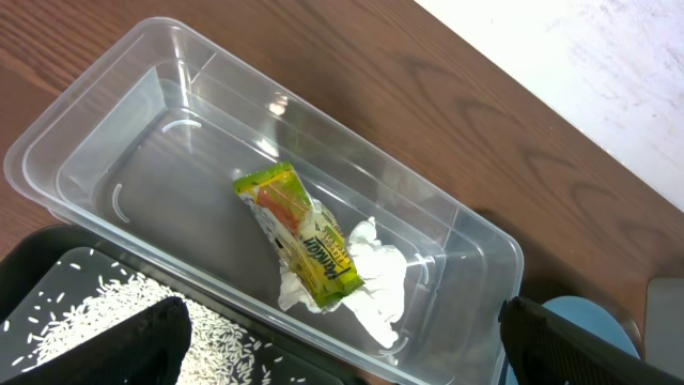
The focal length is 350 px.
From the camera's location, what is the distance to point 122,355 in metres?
0.070

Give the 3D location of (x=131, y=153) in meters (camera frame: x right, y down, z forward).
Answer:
(-0.176, -0.033, 0.285)

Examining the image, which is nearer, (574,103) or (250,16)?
(250,16)

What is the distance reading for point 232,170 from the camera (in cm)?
31.5

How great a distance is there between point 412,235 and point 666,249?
0.459m

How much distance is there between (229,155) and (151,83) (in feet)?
0.287

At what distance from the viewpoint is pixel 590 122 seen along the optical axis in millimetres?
504

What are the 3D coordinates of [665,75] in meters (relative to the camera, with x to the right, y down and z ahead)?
(0.381, -0.140, 0.409)

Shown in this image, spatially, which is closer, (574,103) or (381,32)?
(381,32)

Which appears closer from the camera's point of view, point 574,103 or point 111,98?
point 111,98

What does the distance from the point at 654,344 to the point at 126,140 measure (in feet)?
2.102

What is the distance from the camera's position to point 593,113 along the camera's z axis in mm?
490

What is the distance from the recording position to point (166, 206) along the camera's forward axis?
0.286 m

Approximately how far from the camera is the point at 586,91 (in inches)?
18.41

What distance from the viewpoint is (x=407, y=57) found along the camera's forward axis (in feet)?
1.420

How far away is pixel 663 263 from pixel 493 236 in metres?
0.431

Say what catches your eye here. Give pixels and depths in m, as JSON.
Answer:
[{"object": "wrapper", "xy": [298, 241], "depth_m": 0.282}, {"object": "tissue", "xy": [369, 283], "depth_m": 0.301}, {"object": "tub", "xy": [63, 139], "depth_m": 0.195}]

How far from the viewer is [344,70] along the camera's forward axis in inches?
15.44
